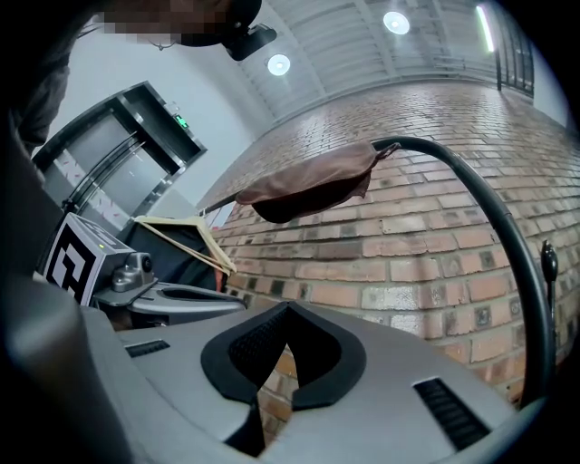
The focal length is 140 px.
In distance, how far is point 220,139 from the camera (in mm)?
2474

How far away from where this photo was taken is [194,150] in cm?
204.1

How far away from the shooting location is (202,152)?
2.13 metres

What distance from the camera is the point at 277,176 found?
301 mm

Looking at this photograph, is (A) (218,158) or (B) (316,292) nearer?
(B) (316,292)

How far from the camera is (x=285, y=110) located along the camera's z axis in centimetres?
329.0

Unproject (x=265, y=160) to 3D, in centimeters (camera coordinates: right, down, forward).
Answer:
(-25.4, -72.0, 132.1)

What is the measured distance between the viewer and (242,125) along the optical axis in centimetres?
299.5

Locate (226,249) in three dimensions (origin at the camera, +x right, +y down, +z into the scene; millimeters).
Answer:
(-332, 102, 675)

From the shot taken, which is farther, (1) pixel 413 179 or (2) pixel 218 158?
(2) pixel 218 158

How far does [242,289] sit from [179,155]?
2.69m

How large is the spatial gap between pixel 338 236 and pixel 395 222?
0.549ft

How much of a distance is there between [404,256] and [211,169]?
9.795ft

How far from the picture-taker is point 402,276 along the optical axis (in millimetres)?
244

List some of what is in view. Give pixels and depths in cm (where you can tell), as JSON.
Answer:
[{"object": "cloth", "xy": [313, 187], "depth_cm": 20.9}, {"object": "rail", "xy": [501, 220]}]

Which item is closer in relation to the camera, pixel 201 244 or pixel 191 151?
pixel 201 244

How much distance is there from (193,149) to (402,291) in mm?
3162

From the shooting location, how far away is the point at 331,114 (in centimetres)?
139.5
